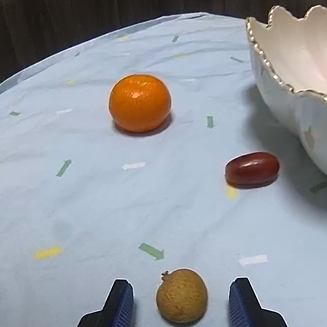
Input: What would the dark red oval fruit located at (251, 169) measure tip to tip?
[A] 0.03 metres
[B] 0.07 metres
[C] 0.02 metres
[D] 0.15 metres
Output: [A]
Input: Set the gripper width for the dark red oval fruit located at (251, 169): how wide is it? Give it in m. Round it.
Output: 0.02 metres.
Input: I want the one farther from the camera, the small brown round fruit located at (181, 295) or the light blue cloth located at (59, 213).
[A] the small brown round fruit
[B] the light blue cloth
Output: [B]
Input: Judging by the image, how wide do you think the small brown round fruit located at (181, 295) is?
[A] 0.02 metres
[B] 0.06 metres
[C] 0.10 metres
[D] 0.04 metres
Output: [A]
